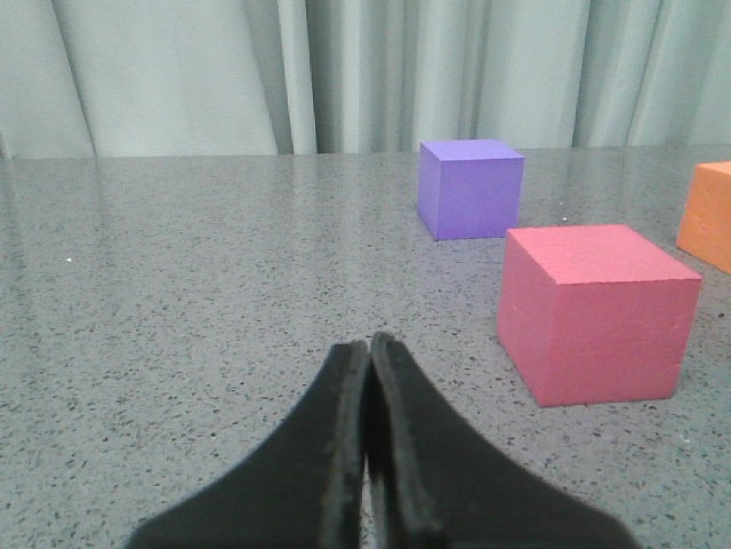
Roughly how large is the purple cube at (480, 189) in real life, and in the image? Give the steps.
Physical span: about 8.0 cm
Opposite edges: (418, 189), (519, 189)
Span in pixels = 519 - 418 = 101 px
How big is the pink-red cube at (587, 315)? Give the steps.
Physical span: about 8.4 cm
Opposite edges: (498, 315), (692, 315)
Span in pixels = 692 - 498 = 194 px
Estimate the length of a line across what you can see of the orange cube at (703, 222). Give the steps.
Physical span: about 6.3 cm
Opposite edges: (703, 164), (703, 260)
Span in pixels = 260 - 164 = 96 px
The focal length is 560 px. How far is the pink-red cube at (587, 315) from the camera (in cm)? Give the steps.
Depth = focal length * physical span / span in pixels = 560 * 8.4 / 194 = 24.2 cm
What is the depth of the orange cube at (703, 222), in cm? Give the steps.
Depth = focal length * physical span / span in pixels = 560 * 6.3 / 96 = 36.8 cm
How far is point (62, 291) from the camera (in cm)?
33.3
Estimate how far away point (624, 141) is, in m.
0.69
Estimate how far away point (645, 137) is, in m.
0.69
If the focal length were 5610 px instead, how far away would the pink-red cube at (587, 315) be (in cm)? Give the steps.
Depth = focal length * physical span / span in pixels = 5610 * 8.4 / 194 = 242.9 cm
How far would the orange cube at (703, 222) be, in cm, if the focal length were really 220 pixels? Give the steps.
Depth = focal length * physical span / span in pixels = 220 * 6.3 / 96 = 14.4 cm
